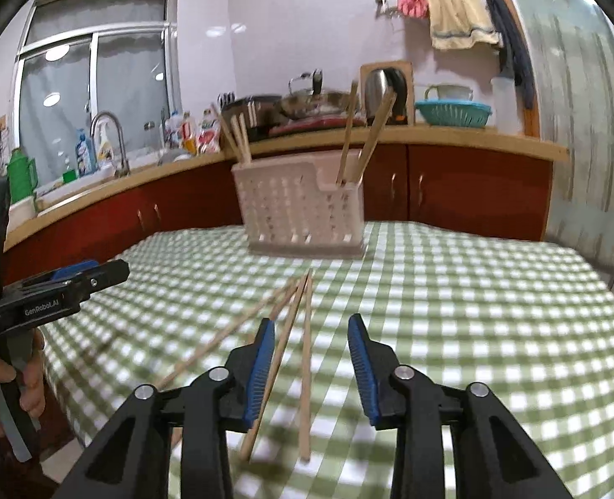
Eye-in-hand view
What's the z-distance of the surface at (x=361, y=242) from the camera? Maybe 35.4 cm.
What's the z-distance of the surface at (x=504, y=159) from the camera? Maybe 41.6 cm.
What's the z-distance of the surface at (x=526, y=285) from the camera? Maybe 23.3 cm.
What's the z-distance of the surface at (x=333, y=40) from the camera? Maybe 100.8 cm.
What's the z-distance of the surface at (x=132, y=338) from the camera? Maybe 24.1 cm.
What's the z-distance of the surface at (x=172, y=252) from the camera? Maybe 48.7 cm.
